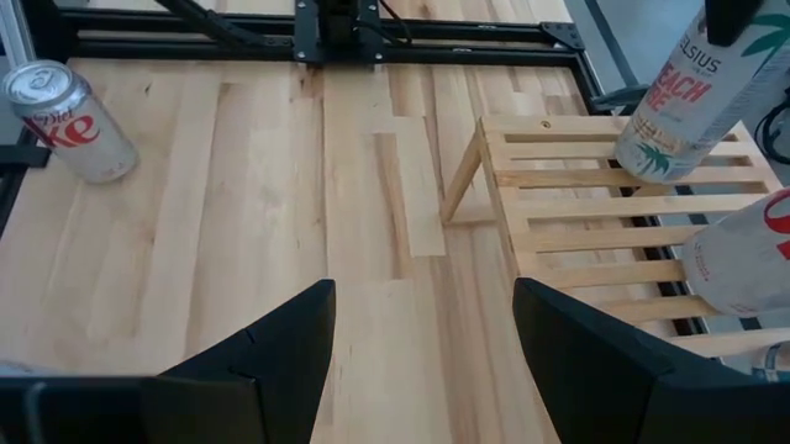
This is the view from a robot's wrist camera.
(1) In a camera coordinate system whose z axis points into the scene, would the white can located at (714,75) sit at a higher z than the silver-and-red can located at (64,115)?
Solution: No
(2) Which of right or left would make the claim 'the silver-and-red can located at (64,115) isn't on the gripper's ___' the truth, judging by the camera view?
Solution: Right
(3) When the silver-and-red can located at (64,115) is dragged toward the photo's centre, which side of it leads, left or right?
Solution: Right
(4) Does the silver-and-red can located at (64,115) fall short of being as close to the camera as the white can located at (714,75)?
Solution: Yes
